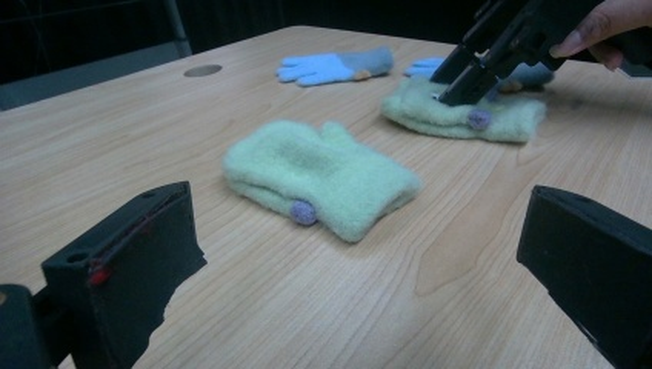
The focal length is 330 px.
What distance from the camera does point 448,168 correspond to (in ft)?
0.73

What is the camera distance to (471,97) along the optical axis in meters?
0.25

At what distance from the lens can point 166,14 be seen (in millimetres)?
1505

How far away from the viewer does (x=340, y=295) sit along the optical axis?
15.1 cm

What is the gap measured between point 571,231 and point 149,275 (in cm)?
9.3

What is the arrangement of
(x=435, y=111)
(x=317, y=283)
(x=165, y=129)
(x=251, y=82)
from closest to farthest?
(x=317, y=283), (x=435, y=111), (x=165, y=129), (x=251, y=82)

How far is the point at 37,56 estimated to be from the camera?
1246mm

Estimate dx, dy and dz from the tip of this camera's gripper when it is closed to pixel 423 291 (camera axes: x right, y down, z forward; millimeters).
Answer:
(34, 40, 36)

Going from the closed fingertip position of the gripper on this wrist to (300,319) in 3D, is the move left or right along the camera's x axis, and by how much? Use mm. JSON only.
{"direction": "left", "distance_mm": 21}

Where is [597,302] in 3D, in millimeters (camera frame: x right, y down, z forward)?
(56, 24, 69)

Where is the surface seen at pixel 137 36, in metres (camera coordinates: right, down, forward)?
(-0.824, -0.651, 1.447)

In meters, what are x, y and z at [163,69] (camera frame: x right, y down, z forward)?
(-0.225, -0.160, 0.460)

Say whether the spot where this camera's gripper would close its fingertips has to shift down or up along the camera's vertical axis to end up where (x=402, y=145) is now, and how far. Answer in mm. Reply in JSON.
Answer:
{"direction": "up", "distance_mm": 37}

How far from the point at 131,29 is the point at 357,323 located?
1.70m

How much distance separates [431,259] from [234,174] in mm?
123

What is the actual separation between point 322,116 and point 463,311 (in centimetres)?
20.7

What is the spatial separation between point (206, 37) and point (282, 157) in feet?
5.30

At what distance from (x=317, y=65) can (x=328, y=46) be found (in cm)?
12.1

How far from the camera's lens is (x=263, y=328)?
14.1 centimetres

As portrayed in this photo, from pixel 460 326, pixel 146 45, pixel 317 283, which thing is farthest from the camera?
pixel 146 45

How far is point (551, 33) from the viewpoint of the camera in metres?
0.20

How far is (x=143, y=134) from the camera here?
0.984ft

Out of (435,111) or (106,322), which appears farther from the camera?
(435,111)

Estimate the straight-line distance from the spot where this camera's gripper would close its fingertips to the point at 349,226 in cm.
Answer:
5.7

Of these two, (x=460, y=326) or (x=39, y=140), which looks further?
(x=39, y=140)

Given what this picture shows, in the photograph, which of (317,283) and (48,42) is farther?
(48,42)

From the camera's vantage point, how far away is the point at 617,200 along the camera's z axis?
0.613ft
